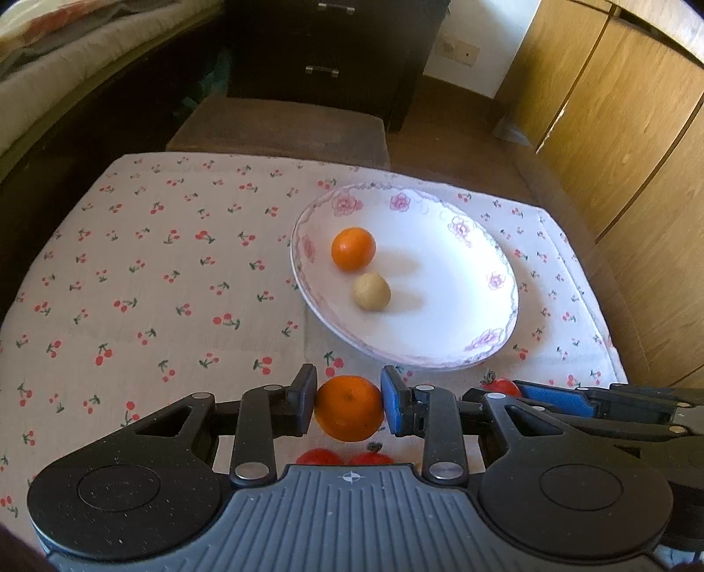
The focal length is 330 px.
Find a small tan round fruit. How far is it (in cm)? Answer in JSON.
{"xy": [372, 292], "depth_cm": 22.6}
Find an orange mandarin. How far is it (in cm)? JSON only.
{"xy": [350, 408], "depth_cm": 13.2}
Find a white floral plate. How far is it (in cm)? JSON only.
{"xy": [452, 308], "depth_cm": 25.9}
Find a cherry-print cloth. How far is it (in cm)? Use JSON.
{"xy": [153, 287], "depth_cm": 21.4}
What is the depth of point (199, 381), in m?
0.186
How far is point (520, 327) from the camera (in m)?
0.271
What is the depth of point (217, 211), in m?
0.276
